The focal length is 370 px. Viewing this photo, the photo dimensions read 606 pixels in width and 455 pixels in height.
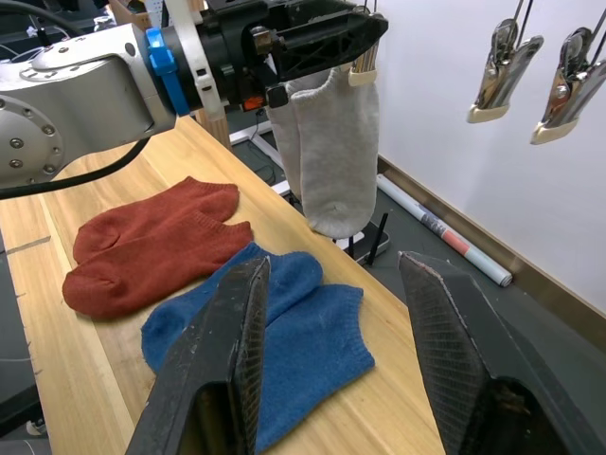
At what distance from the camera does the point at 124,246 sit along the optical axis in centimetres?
38.9

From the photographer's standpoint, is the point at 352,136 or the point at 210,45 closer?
the point at 210,45

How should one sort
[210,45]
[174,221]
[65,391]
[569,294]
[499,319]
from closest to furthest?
1. [499,319]
2. [210,45]
3. [65,391]
4. [174,221]
5. [569,294]

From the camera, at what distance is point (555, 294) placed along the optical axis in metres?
1.07

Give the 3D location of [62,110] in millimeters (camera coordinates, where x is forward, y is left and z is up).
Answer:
(192, 126, 61)

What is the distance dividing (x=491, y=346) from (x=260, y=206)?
38.6 centimetres

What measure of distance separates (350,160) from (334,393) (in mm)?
202

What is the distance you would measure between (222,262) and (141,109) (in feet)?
0.63

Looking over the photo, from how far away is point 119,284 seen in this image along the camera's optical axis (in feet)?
1.17

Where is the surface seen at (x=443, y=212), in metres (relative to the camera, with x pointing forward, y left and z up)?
(1.316, -0.501, 0.048)

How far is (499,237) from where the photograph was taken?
1.23 m

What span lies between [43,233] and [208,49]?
13.77 inches

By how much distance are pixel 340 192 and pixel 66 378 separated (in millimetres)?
292

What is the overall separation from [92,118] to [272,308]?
20.3 centimetres

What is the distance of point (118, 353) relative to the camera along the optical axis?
31.8 centimetres

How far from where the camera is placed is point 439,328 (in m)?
0.07

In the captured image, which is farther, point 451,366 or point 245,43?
point 245,43

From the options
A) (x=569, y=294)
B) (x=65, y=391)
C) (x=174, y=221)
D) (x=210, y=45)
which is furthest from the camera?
(x=569, y=294)

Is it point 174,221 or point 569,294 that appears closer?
point 174,221

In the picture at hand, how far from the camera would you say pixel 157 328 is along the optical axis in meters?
0.32

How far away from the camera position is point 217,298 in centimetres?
7.6

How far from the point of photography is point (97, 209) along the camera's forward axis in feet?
1.47

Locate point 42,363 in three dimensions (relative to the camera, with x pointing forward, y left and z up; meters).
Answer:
(0.315, 0.225, -0.118)
